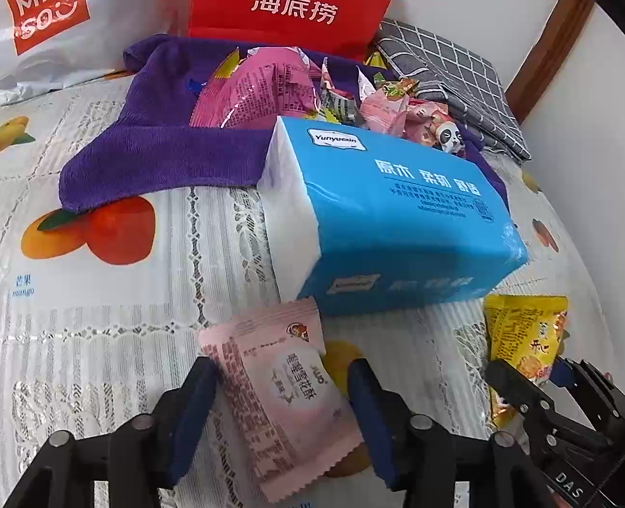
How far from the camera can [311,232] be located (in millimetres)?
107

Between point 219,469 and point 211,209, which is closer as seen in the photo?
point 219,469

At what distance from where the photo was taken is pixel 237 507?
0.08 meters

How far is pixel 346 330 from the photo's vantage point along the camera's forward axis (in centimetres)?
14.8

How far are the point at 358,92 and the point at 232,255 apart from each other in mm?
278

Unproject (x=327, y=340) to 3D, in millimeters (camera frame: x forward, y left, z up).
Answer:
(141, -8, -42)

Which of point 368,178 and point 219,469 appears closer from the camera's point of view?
point 219,469

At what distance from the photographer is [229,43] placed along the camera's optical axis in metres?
0.26

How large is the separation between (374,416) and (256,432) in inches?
1.86

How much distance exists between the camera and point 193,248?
0.15 meters

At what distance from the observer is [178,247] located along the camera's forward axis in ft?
0.47

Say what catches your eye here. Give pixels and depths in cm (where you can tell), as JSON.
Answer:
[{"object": "tissue pack", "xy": [388, 214], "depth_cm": 11.8}, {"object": "white bag", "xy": [43, 24]}, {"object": "worktop", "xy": [102, 340], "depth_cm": 10.3}, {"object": "pink packet", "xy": [286, 397], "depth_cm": 10.2}, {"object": "purple towel", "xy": [160, 145], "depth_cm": 14.2}]

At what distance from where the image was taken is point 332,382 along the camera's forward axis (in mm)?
106

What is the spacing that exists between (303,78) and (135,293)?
0.16m

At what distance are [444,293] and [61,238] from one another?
0.723 feet

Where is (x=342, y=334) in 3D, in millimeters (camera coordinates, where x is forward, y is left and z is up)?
(145, -15, -40)

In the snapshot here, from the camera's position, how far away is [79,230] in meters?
0.13

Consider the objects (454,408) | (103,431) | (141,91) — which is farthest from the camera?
(141,91)
